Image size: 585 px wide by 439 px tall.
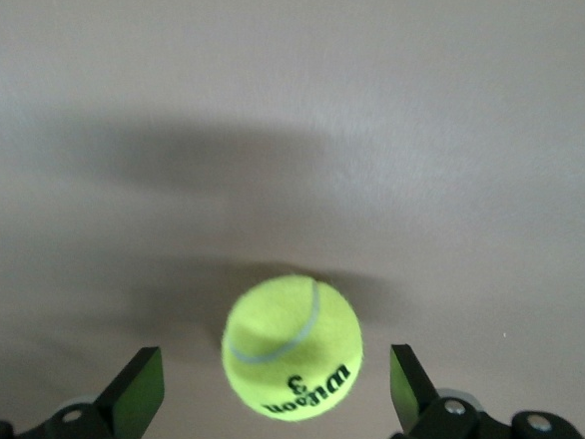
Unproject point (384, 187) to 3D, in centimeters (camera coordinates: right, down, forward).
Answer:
(5.2, -1.8, 21.6)

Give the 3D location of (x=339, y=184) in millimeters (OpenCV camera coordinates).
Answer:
(26, -20, 215)

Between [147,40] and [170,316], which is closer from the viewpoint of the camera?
[147,40]

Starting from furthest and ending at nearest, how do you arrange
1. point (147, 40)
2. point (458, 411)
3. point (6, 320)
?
point (6, 320), point (147, 40), point (458, 411)

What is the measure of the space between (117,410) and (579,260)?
9.90 inches

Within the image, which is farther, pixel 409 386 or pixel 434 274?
pixel 434 274

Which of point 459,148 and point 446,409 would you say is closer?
point 446,409

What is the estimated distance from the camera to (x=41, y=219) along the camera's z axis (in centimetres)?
21.3

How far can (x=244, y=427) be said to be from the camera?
0.236 meters

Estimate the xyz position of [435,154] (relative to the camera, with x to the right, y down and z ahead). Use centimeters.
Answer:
(8.0, -3.7, 21.4)

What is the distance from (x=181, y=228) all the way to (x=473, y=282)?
0.172 meters

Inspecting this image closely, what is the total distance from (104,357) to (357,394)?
0.497 feet

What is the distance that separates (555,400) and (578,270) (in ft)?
0.278

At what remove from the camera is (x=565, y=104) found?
0.211m

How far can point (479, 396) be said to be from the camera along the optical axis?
237mm

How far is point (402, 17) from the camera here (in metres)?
0.202

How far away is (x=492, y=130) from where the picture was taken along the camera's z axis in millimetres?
212

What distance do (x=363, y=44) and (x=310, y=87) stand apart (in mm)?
36

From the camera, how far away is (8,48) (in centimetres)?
19.9

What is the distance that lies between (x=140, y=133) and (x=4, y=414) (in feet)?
0.602

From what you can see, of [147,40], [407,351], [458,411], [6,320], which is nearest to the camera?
[458,411]

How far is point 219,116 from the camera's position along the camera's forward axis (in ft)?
0.680

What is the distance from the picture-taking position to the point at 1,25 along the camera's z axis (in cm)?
19.8
